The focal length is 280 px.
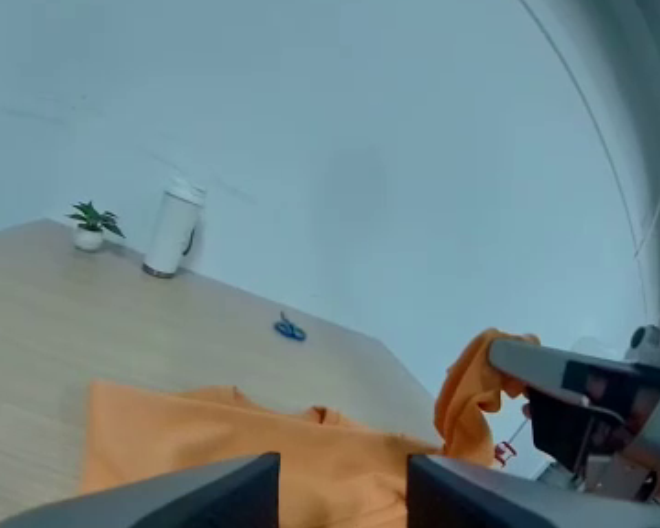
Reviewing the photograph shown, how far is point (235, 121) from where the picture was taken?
1.987 feet

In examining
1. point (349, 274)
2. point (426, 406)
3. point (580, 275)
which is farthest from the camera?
point (580, 275)

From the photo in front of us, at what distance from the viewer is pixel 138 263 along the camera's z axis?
538 mm

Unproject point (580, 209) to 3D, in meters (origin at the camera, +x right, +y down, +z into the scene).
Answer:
(1.203, -0.326, 1.088)

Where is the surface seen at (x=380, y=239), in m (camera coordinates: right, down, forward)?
(0.143, -0.073, 0.793)

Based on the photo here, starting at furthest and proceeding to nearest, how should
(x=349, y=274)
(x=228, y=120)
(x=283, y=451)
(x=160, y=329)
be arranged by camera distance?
(x=349, y=274) > (x=228, y=120) > (x=160, y=329) > (x=283, y=451)

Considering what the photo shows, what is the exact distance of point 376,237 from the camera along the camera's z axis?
0.788m

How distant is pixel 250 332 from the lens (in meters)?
0.491

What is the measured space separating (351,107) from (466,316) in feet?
2.710

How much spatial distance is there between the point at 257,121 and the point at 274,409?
0.604 m

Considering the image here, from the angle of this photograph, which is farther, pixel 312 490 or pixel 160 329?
pixel 160 329

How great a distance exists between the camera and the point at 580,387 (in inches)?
4.82

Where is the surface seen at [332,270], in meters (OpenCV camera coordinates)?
(0.008, 0.017, 0.771)

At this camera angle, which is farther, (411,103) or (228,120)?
(411,103)

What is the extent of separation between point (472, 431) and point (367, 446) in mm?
146

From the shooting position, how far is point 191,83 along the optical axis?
55.3 cm

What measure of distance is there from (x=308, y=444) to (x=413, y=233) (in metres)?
0.696

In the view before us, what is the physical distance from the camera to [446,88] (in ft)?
2.419

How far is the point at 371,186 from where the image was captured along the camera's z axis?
2.441 ft

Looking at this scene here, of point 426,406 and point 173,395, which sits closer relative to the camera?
point 173,395

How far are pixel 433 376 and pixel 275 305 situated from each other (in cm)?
74.5

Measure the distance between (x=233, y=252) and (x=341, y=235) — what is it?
0.928ft

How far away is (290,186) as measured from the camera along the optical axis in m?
0.681
